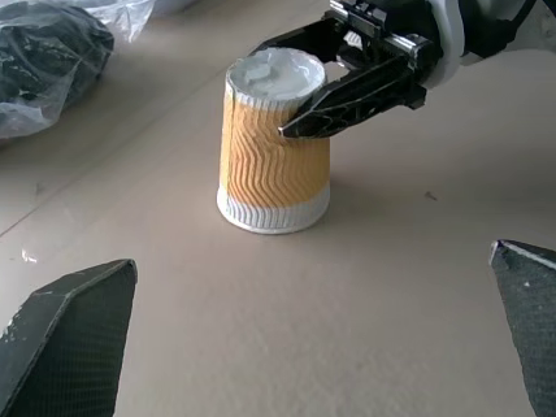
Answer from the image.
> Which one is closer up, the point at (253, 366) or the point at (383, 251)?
The point at (253, 366).
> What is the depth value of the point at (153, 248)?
0.298 m.
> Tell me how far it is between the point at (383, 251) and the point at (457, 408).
0.100 m.
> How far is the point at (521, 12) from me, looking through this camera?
0.295 m.
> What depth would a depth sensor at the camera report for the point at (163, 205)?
0.327 m.
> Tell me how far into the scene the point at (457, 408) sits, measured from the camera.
0.225 m.
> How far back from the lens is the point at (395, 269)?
0.288 m.
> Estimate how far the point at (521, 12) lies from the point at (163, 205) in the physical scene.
0.237 m.
